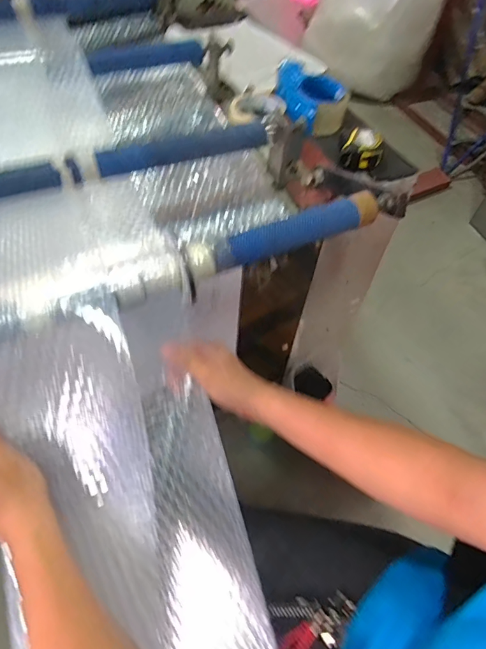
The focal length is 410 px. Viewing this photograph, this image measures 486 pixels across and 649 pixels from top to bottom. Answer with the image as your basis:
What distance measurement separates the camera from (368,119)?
6.940 ft

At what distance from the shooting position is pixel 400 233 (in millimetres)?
1648

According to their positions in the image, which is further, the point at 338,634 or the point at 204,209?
the point at 204,209

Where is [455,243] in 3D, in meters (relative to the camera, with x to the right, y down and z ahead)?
(0.858, -0.328, 1.648)

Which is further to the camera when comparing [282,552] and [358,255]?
[358,255]

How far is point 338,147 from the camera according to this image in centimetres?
66.8

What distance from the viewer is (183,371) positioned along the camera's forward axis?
42.9 cm

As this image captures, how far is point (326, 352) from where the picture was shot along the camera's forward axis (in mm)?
1023

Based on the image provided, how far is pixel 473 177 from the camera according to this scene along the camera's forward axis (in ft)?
6.018

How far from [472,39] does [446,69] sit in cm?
28.2

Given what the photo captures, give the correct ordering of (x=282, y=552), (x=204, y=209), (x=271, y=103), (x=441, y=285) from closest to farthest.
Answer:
(x=282, y=552) → (x=204, y=209) → (x=271, y=103) → (x=441, y=285)

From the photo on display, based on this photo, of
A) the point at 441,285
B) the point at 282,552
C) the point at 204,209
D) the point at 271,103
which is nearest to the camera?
the point at 282,552

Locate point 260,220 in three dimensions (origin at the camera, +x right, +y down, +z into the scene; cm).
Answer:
(2.4, -14.4, 56.8)

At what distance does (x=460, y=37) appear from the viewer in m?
2.080

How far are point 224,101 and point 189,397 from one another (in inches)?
22.66

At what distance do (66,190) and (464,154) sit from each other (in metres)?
2.103

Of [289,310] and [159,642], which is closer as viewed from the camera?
[159,642]

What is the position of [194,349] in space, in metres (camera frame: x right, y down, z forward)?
(-0.051, 0.026, 0.430)

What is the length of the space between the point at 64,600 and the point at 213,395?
207 millimetres

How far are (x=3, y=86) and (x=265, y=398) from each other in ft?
1.869

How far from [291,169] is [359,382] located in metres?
0.808

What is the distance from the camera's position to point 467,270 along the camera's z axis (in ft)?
5.184

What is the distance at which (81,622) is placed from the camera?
10.96 inches
